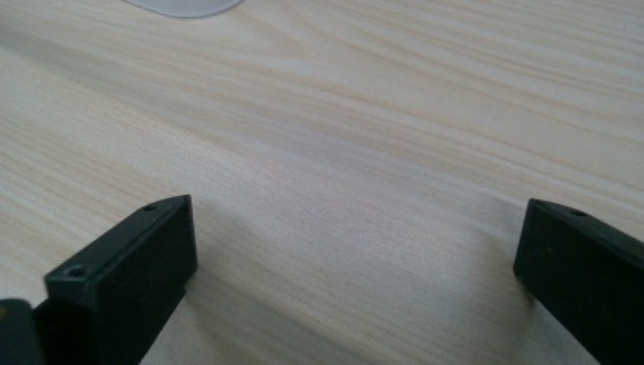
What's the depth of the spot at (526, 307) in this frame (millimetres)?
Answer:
88 millimetres.
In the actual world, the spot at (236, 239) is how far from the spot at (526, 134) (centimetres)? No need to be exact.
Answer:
10 centimetres.
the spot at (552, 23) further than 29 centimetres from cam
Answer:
No.
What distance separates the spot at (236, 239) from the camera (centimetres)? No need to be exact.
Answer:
10 centimetres.
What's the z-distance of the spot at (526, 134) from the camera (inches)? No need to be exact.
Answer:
5 inches.
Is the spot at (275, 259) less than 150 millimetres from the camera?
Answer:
Yes.
